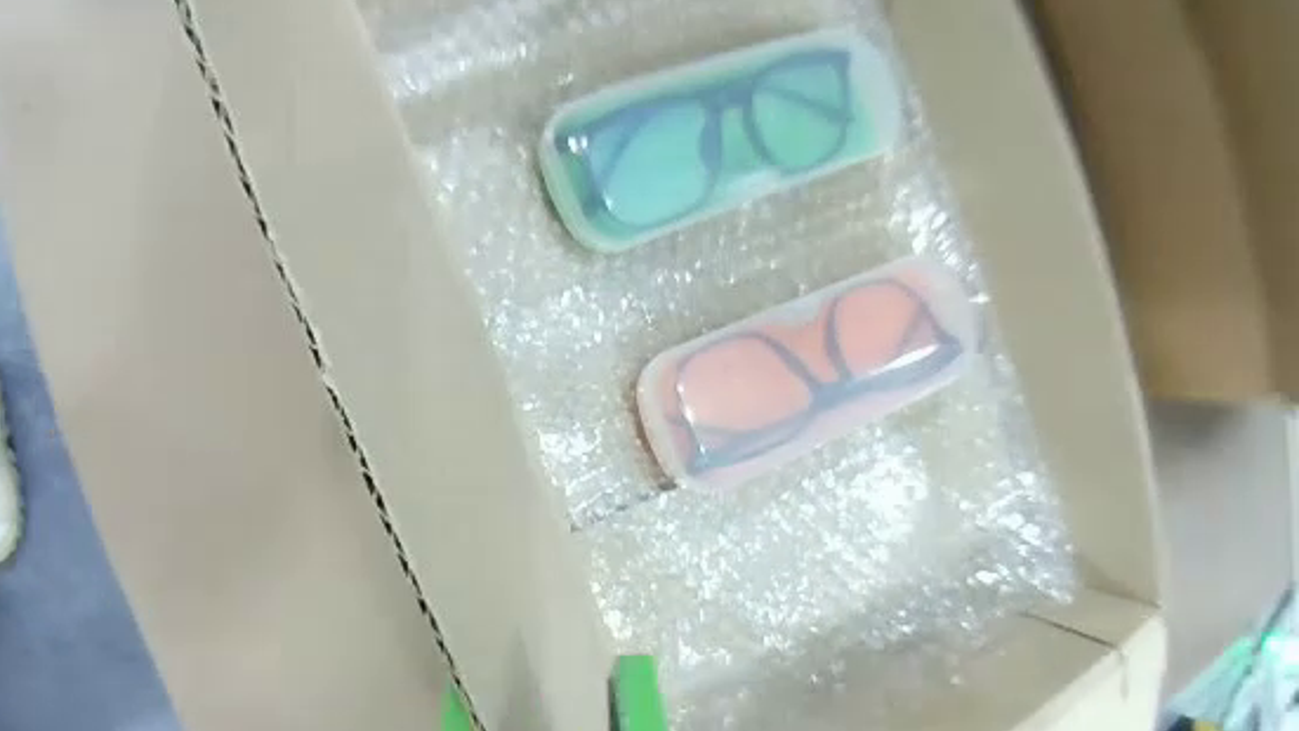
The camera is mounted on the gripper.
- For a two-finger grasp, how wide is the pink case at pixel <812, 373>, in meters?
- 0.062 meters.
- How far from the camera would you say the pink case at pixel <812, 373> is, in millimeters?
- 359 millimeters.
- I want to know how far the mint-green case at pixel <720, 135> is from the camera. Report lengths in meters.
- 0.326 meters.
